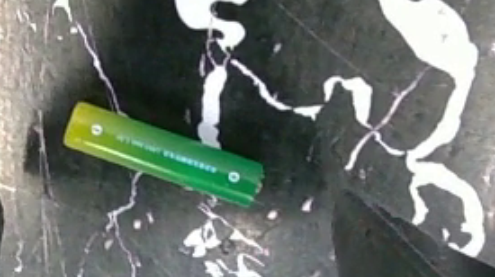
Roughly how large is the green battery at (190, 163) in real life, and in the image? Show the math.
Real span ≈ 4.3 cm
Edge pixels: (68, 122), (259, 187)
Span in pixels = sqrt((259 - 68)^2 + (187 - 122)^2) = 202 px
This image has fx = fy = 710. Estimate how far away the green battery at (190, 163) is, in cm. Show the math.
Depth = focal length * real span / span in pixels = 710 * 4.3 / 202 = 15.1 cm
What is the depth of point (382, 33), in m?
0.149
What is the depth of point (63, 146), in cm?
16.2
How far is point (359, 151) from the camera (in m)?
0.158
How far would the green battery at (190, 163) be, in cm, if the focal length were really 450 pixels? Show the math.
Depth = focal length * real span / span in pixels = 450 * 4.3 / 202 = 9.6 cm
